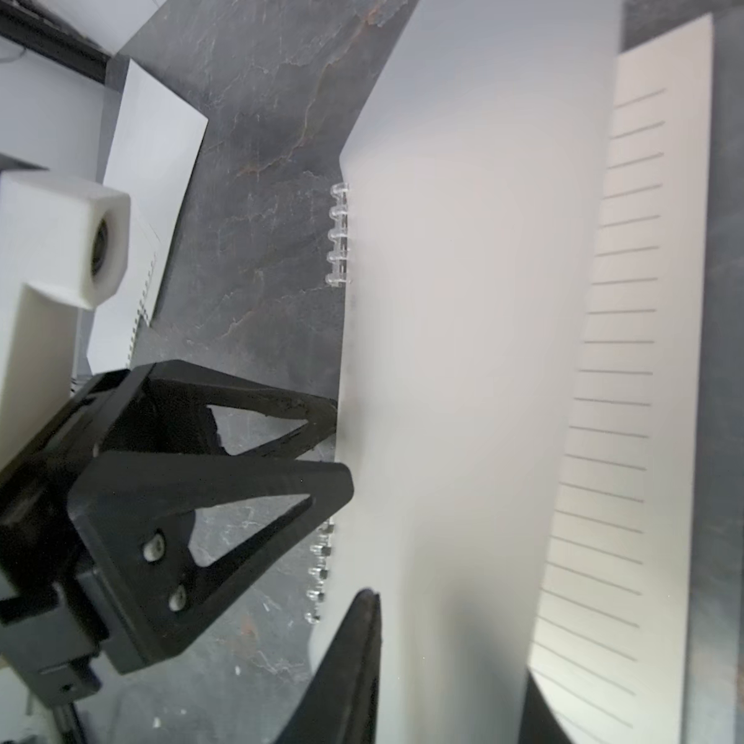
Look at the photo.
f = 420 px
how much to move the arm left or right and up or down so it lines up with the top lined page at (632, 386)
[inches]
2.3 in to the right and 1.2 in up.
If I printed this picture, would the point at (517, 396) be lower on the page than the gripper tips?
No.
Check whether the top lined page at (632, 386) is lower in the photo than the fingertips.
No.
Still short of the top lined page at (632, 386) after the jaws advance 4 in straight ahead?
no
